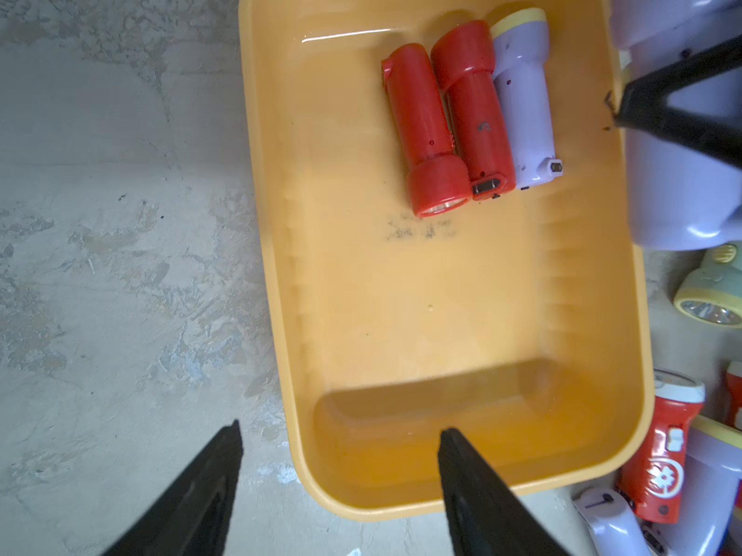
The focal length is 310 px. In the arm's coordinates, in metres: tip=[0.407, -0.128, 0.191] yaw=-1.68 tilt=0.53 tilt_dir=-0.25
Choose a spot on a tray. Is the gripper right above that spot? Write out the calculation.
Tray: at (394, 313)
Spot straight below the gripper: (329, 346)
Offset right in the image ~ 0.055 m
Offset up in the image ~ 0.025 m
Image right, in the arm's axes = (cos(yaw), sin(yaw)) = (cos(-1.68), sin(-1.68)) = (-0.109, -0.994)
Image up, in the arm's axes = (-sin(yaw), cos(yaw)) = (0.994, -0.109)
Move = offset right * image right + offset up * image up = 0.055 * (-0.109, -0.994) + 0.025 * (0.994, -0.109) = (0.019, -0.057) m
Target = tip + move = (0.407, -0.128) + (0.019, -0.057) = (0.426, -0.185) m
Distance to move = sqrt(0.019**2 + (-0.057)**2) = 0.060 m
Lined up (within 0.02 m)? 0.060 >= 0.02, so no
